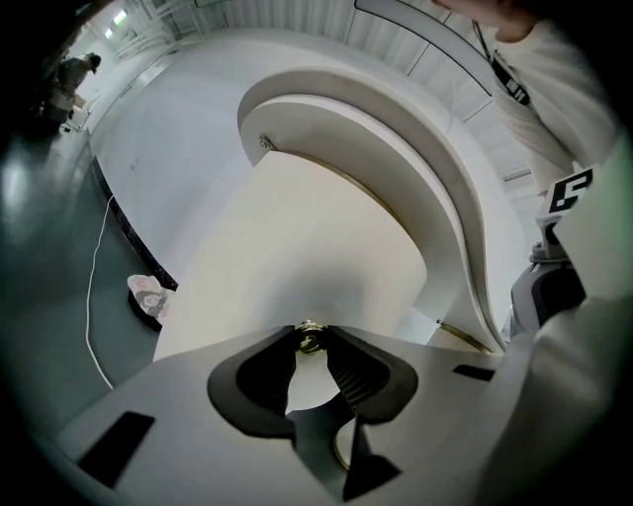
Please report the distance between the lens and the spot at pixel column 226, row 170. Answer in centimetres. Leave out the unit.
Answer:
65.7
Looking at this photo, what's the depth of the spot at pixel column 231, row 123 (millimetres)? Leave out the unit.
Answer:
653
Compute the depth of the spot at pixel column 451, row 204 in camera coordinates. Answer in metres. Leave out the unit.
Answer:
0.098
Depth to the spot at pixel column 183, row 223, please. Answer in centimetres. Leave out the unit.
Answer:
63.5
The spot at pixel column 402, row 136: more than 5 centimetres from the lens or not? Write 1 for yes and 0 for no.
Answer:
1
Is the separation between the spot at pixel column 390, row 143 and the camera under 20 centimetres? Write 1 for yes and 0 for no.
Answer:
1
